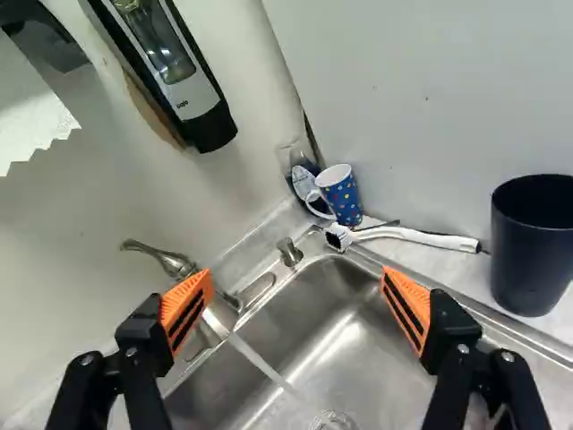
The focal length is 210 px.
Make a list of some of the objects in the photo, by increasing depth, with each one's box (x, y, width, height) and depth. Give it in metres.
metal faucet: [120, 239, 123, 109]; 0.249 m
paper towel dispenser: [83, 0, 154, 153]; 0.302 m
blue polka dot mug: [305, 164, 58, 63]; 0.456 m
white dish brush: [324, 222, 158, 32]; 0.467 m
clear plastic bottle: [278, 140, 51, 73]; 0.516 m
stainless steel sink: [166, 229, 407, 201]; 0.561 m

